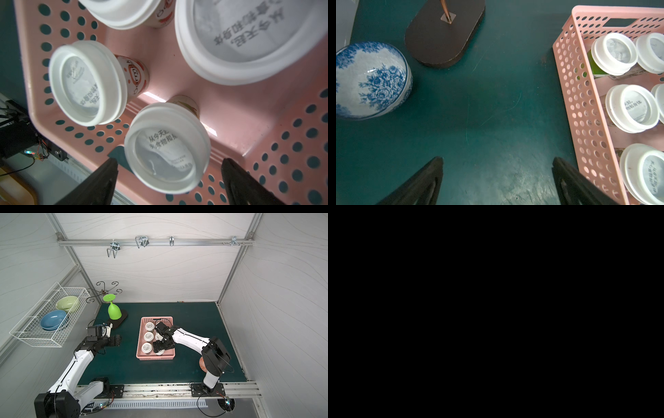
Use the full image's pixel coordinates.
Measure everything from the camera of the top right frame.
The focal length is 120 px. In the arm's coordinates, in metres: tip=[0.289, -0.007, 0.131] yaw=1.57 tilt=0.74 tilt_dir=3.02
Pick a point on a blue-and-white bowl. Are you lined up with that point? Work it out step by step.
Blue-and-white bowl: pixel (371, 79)
Where the gripper would land if it went straight down: (491, 147)
Gap right in the picture ≈ -0.216 m
Gap up in the picture ≈ 0.110 m
Picture right, in the arm's axes = (cos(yaw), sin(yaw)) = (cos(1.57), sin(1.57)) = (0.001, 1.000)
Picture up, in the arm's axes = (-sin(yaw), cos(yaw)) = (-1.000, 0.001)
Move = gap right × picture right + gap up × picture up = -0.216 × (0.001, 1.000) + 0.110 × (-1.000, 0.001) = (-0.110, -0.216) m
Goal = tip + move = (0.289, -0.007) + (-0.110, -0.216) = (0.179, -0.223) m
Length of the move = √((-0.110)² + (-0.216)²) = 0.242 m
Lined up (within 0.02 m)? 0.242 ≥ 0.02, so no
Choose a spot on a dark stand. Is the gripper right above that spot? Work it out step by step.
Dark stand: pixel (445, 35)
Where the gripper would land if it went straight down: (491, 147)
Gap right in the picture ≈ -0.096 m
Gap up in the picture ≈ 0.203 m
Picture right, in the arm's axes = (cos(yaw), sin(yaw)) = (cos(1.57), sin(1.57)) = (0.001, 1.000)
Picture up, in the arm's axes = (-sin(yaw), cos(yaw)) = (-1.000, 0.001)
Move = gap right × picture right + gap up × picture up = -0.096 × (0.001, 1.000) + 0.203 × (-1.000, 0.001) = (-0.203, -0.096) m
Goal = tip + move = (0.289, -0.007) + (-0.203, -0.096) = (0.086, -0.103) m
Length of the move = √((-0.203)² + (-0.096)²) = 0.225 m
Lined up (within 0.02 m)? 0.225 ≥ 0.02, so no
